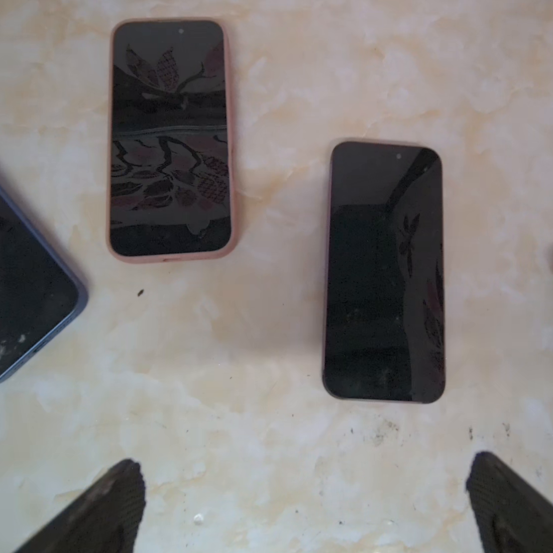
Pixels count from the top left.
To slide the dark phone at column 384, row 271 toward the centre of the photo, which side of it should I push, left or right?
Right.
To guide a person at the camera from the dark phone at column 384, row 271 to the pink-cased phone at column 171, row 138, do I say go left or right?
Left.
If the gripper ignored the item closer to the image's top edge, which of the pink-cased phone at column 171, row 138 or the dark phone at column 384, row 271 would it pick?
The dark phone.
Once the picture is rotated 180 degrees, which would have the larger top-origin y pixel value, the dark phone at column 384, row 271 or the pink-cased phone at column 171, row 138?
The pink-cased phone.
